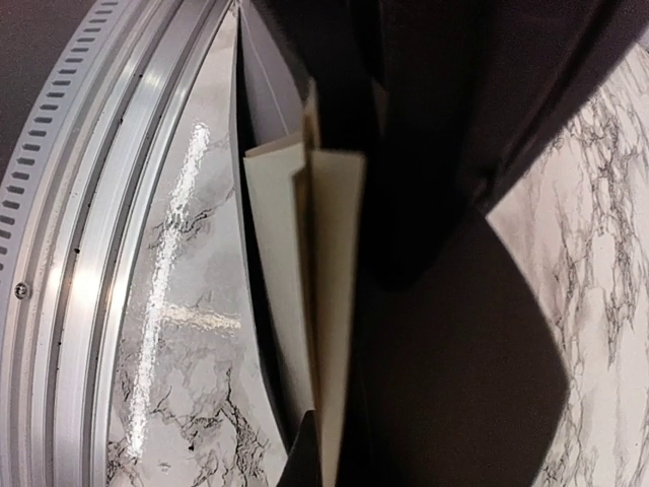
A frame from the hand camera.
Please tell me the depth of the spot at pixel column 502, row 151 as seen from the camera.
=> 3 cm
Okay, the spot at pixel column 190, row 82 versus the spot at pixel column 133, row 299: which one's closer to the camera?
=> the spot at pixel column 133, row 299
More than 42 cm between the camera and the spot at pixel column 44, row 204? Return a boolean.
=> false
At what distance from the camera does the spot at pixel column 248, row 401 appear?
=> 18 cm
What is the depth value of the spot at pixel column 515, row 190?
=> 24 cm
